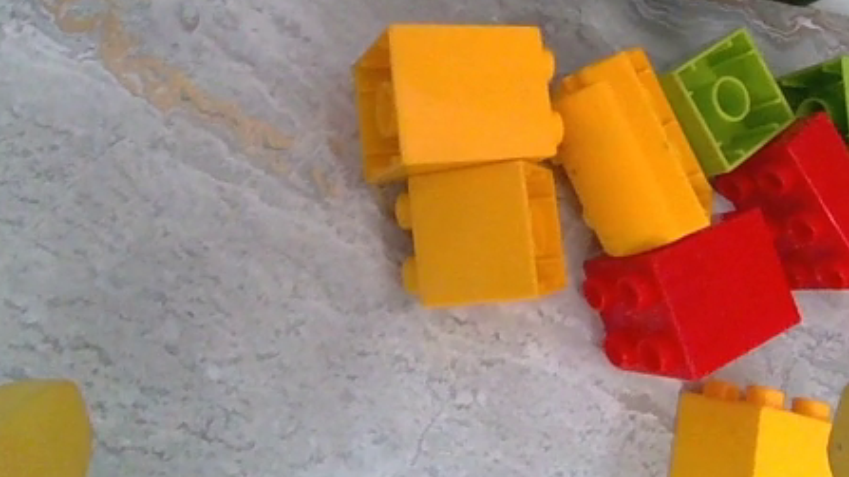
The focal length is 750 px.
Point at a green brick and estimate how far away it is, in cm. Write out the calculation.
Location: (728, 99)
Endpoints: (699, 53), (754, 151)
Apparent size = sqrt((754 - 699)^2 + (151 - 53)^2) = 112 px
Physical size: about 3.2 cm
Depth = focal length * physical size / apparent size = 750 * 3.2 / 112 = 21.4 cm
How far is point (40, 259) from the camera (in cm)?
15.9
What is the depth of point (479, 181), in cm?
17.1
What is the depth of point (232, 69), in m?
0.182
